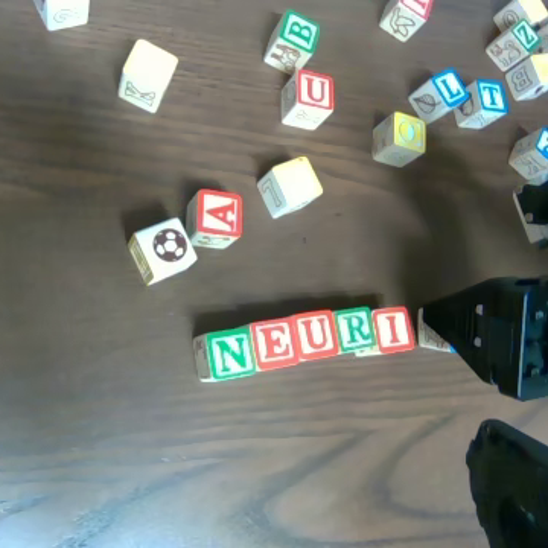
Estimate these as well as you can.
the blue-faced cube near x=484, y=108 camera range (millimeters) = 424
the yellow-faced cube near x=399, y=131 camera range (millimeters) = 385
the yellow-faced cube near x=399, y=131 horizontal offset from tool tip (millimeters) = right by 135
gripper centering move for the blue-faced cube near x=484, y=108 (millimeters) = right by 223, up by 14
